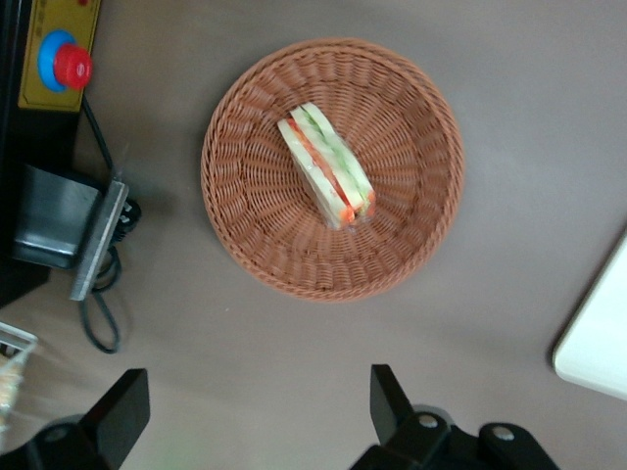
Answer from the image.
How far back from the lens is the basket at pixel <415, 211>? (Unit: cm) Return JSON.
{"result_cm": 47.1}
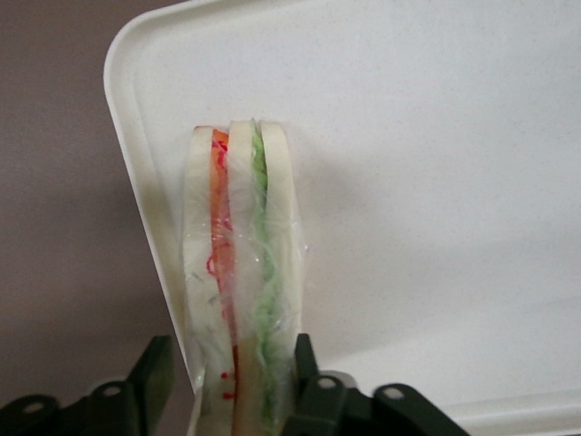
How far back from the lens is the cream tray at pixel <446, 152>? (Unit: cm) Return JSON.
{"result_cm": 20.5}
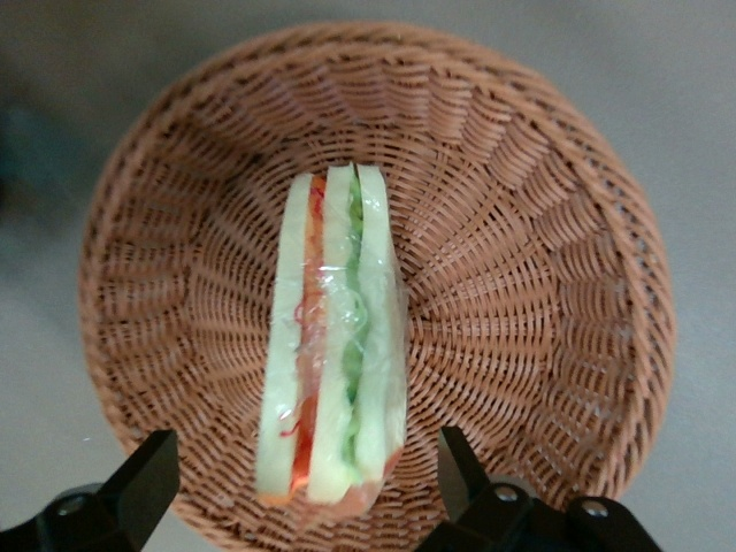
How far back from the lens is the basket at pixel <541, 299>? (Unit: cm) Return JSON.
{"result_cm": 23.5}
